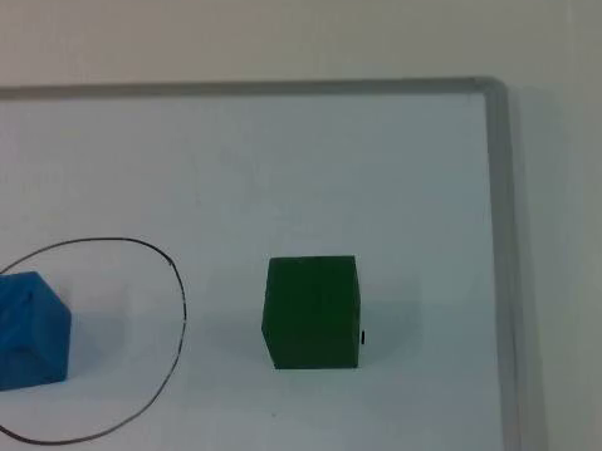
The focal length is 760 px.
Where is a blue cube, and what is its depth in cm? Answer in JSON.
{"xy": [27, 329], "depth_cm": 41.8}
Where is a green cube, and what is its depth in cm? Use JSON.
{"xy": [312, 310], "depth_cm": 41.2}
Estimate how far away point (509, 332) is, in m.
0.46
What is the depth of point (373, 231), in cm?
50.3
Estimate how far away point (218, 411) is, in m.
0.44
